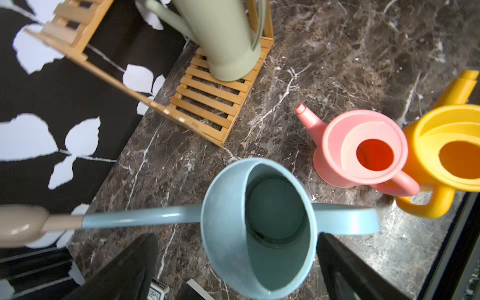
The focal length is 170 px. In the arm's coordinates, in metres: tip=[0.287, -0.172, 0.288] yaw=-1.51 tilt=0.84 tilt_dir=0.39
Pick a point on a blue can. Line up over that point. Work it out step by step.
Blue can: pixel (228, 207)
Going straight down, the gripper lands at: (281, 213)
Gap right in the picture: about -0.027 m
Gap up in the picture: about 0.016 m
Picture right, in the arm's axes = (cos(yaw), sin(yaw)) = (cos(-1.51), sin(-1.51)) = (0.061, -0.998)
Picture up, in the arm's axes = (-sin(yaw), cos(yaw)) = (0.998, 0.061)
Move = gap right * picture right + gap up * picture up = -0.027 * (0.061, -0.998) + 0.016 * (0.998, 0.061) = (0.014, 0.028) m
Target = tip + move = (0.287, -0.172) + (0.014, 0.028) = (0.301, -0.144) m
Distance to move = sqrt(0.014^2 + 0.028^2) = 0.031 m
Lined up already (within 0.02 m)? 0.031 >= 0.02, so no
